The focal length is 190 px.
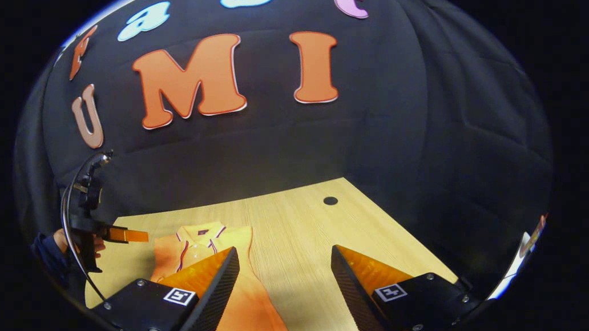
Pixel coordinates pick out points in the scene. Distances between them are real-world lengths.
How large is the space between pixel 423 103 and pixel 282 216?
2.821 ft

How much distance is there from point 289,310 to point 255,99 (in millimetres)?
622

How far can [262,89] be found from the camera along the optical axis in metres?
0.515

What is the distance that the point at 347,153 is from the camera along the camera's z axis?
73.9 centimetres

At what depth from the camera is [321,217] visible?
0.536 metres

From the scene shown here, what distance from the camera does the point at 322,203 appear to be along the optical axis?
614 mm

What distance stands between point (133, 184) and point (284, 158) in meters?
0.616

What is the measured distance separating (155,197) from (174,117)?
1.212 feet

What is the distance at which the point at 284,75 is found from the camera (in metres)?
0.513

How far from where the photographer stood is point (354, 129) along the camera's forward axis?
0.693 meters

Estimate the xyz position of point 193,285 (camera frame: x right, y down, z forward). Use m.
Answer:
(-0.057, 0.079, 0.072)

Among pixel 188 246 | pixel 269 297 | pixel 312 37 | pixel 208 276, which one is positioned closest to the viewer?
pixel 208 276

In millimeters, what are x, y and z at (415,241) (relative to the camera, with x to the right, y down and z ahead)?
(321, 216, 359)

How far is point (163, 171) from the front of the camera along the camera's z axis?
527 millimetres

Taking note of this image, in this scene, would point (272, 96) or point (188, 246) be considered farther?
point (272, 96)

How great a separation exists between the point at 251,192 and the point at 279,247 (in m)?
0.315

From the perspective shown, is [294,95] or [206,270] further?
[294,95]

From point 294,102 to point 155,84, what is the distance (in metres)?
0.460

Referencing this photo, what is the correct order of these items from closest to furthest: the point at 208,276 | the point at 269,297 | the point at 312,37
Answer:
the point at 208,276, the point at 269,297, the point at 312,37

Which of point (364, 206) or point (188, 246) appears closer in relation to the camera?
point (188, 246)

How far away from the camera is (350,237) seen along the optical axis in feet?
1.417

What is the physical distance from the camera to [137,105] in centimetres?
39.3

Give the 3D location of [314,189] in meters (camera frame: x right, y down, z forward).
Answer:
(0.081, 0.108, 0.717)
